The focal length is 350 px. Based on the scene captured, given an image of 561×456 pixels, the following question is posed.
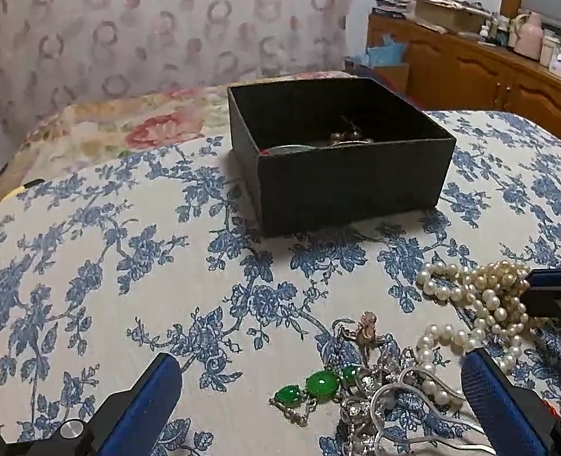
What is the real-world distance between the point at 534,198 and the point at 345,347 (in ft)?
0.75

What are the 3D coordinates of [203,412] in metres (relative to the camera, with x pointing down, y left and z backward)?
(0.077, 0.035, -0.132)

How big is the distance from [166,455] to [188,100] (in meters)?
1.27

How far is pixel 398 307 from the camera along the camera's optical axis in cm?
17.1

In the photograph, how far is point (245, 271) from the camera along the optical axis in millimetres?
194

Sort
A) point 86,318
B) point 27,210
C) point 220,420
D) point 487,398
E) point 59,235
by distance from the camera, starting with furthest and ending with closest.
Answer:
1. point 27,210
2. point 59,235
3. point 86,318
4. point 220,420
5. point 487,398

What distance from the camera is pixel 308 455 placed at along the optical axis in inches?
4.58

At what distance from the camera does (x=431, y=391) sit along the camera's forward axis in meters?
0.13

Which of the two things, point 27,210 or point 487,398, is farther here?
point 27,210

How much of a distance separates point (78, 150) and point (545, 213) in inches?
44.10

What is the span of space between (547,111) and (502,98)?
0.790 feet

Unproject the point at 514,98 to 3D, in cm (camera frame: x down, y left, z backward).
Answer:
(-57.6, -96.5, -117.3)

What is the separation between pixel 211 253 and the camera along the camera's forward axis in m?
0.20

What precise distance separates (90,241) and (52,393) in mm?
111

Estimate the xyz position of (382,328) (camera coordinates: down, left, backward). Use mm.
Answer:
(49, -50, -162)

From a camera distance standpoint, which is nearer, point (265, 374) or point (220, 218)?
point (265, 374)

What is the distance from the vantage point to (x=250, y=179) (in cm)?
22.2

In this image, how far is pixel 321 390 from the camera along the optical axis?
0.13m

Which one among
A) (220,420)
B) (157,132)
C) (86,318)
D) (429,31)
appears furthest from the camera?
(429,31)

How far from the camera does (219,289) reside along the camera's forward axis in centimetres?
18.4

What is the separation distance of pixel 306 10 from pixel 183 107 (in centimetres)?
120.3

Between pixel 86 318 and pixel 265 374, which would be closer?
pixel 265 374

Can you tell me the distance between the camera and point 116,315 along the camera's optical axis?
17.2cm
